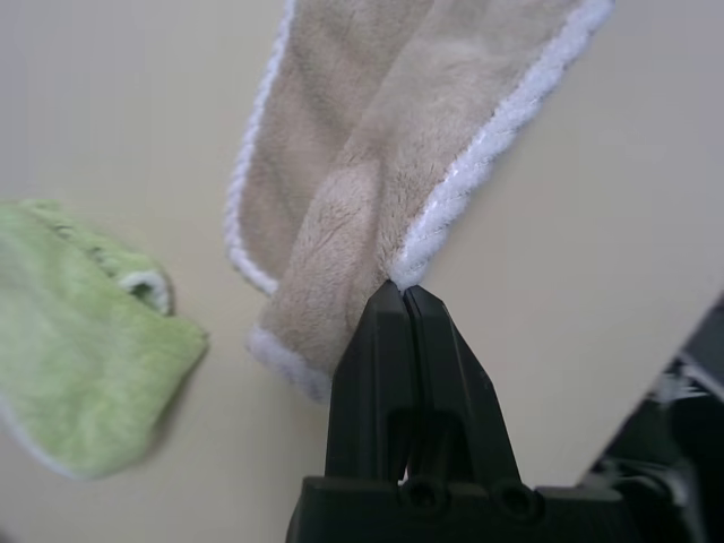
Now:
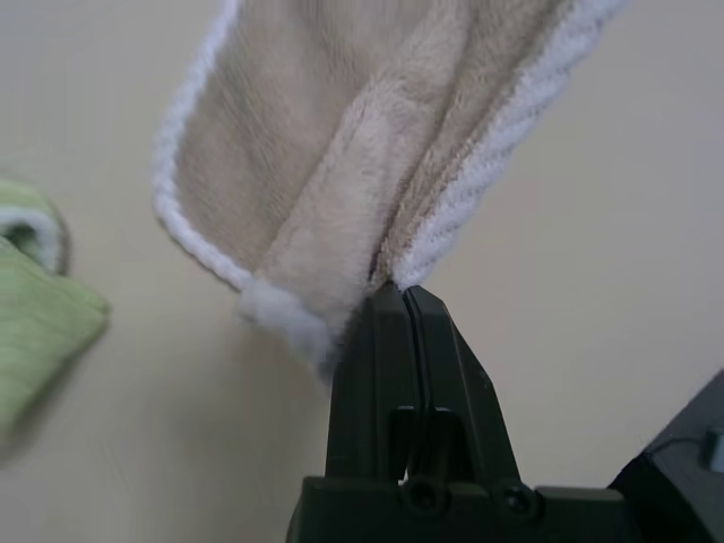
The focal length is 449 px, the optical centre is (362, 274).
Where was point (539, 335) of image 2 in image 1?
[533, 319]
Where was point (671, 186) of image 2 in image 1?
[621, 185]
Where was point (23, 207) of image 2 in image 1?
[140, 271]
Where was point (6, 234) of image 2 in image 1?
[132, 292]
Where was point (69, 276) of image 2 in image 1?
[177, 315]
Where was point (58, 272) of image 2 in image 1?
[169, 313]
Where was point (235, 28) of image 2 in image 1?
[266, 120]
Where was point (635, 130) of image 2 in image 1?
[583, 145]
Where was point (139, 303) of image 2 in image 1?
[227, 329]
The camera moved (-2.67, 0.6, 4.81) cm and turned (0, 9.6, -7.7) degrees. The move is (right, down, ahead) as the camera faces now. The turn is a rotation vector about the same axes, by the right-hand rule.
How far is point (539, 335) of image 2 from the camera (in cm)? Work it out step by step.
In image 1: (533, 319)
Lens distortion: small
Without the rotation = (533, 319) rotated by (0, -9.6, 7.7) degrees = (444, 333)
Disparity in x = 444 - 539 = -95 px
Pixels from centre = 444 - 362 = 82 px
Depth = (focal length * move right - pixels from centre * move ahead) / disparity = (449 * (-2.67) - 82 * 4.81) / (-95) = (-1198.83 - 394.42) / (-95) = -1593.25 / (-95) = 16.8 cm
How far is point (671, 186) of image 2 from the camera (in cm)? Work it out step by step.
In image 1: (621, 185)
Lens distortion: small
Without the rotation = (621, 185) rotated by (0, -9.6, 7.7) degrees = (537, 220)
Disparity in x = 537 - 671 = -134 px
Pixels from centre = 537 - 362 = 175 px
Depth = (focal length * move right - pixels from centre * move ahead) / disparity = (449 * (-2.67) - 175 * 4.81) / (-134) = (-1198.83 - 841.75) / (-134) = -2040.58 / (-134) = 15.2 cm
